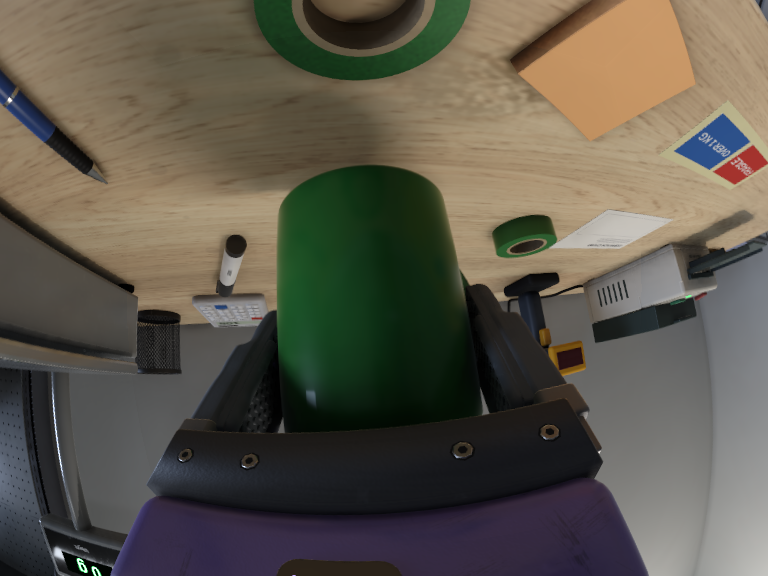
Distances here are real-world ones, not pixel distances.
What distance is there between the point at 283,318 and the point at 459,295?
0.207 feet

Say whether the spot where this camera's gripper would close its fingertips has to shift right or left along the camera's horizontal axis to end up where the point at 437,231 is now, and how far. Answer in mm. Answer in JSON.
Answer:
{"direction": "right", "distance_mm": 22}

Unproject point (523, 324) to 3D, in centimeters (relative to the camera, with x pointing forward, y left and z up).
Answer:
(10.7, -4.9, -1.3)

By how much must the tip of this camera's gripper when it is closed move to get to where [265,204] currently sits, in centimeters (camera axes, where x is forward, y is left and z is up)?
(5.1, 7.6, 7.2)

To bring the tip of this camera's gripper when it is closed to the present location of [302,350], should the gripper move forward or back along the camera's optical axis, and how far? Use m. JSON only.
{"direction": "back", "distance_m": 0.052}

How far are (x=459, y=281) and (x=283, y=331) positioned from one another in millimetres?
67

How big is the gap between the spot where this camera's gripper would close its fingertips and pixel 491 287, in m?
0.426

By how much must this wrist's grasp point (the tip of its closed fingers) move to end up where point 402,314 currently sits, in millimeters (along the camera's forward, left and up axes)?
(-55, -8, 9)

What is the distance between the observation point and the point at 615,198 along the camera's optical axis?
238mm

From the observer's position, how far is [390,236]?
10.5 cm

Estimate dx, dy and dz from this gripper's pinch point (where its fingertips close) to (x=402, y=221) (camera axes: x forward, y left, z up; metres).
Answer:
(-0.045, -0.009, 0.039)

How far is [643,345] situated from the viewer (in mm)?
747

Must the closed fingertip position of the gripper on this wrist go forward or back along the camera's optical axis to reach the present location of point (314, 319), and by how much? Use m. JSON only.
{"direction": "back", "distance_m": 0.052}

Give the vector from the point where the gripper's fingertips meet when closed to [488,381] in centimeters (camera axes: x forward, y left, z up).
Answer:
(-3.6, -4.2, -1.9)

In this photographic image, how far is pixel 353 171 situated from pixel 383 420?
83 millimetres

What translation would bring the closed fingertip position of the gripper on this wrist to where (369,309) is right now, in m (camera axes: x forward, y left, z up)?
(-0.056, 0.001, 0.010)

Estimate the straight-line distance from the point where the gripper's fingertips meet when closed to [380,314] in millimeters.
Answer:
57

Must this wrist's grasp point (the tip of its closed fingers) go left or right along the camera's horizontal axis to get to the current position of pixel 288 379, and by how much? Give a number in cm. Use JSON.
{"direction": "left", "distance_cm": 2.9}

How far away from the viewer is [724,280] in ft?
2.451

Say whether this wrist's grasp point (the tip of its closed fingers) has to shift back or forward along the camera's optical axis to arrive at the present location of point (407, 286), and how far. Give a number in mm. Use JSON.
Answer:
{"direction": "back", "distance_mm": 52}
